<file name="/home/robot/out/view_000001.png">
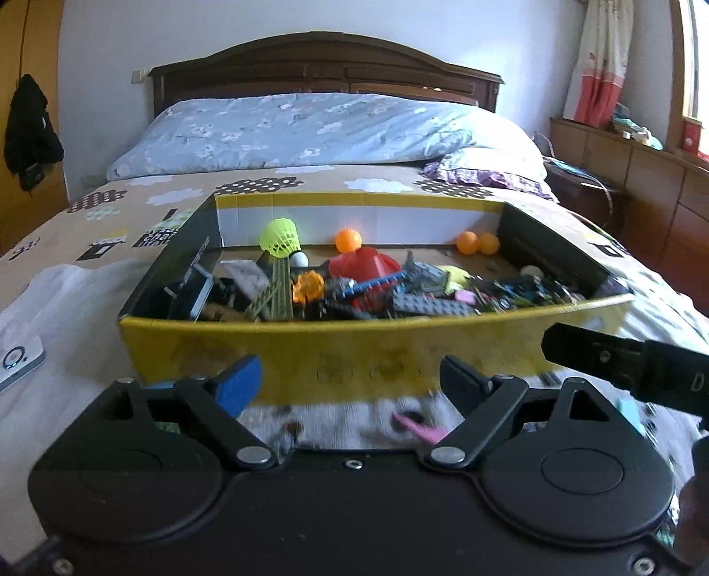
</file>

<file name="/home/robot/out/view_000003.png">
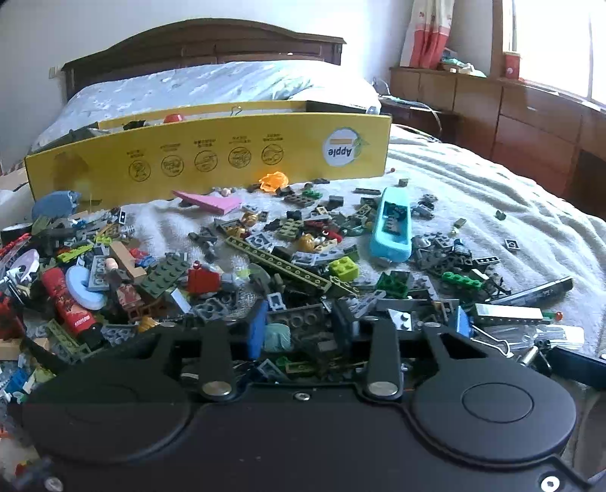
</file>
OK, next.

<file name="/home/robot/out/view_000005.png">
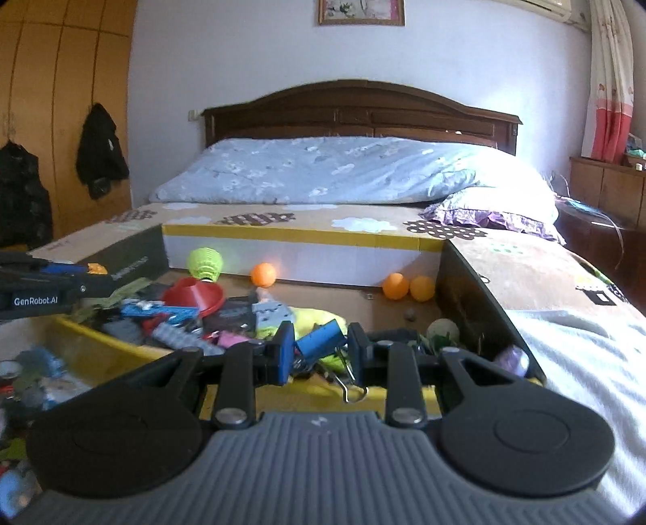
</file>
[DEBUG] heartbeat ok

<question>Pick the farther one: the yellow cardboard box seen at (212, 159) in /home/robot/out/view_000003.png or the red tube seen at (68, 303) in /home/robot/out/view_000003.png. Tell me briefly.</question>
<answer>The yellow cardboard box is more distant.</answer>
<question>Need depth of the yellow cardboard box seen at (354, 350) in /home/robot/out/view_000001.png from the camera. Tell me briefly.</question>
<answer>It's roughly 23.1 cm from the lens.</answer>
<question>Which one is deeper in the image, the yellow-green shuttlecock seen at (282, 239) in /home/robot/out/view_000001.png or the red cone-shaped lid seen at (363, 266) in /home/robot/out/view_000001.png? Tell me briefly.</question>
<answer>I'd go with the yellow-green shuttlecock.</answer>
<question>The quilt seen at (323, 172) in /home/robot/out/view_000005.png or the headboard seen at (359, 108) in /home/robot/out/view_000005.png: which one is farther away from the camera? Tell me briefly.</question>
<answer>That would be the headboard.</answer>
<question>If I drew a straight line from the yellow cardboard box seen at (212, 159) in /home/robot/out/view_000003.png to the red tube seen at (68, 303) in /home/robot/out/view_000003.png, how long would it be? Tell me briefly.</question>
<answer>Close to 22.5 cm.</answer>
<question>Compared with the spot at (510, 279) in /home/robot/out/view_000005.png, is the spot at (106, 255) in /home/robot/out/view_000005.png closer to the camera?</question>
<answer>Yes.</answer>
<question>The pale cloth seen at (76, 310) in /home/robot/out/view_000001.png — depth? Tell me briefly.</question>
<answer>33.4 cm or so.</answer>
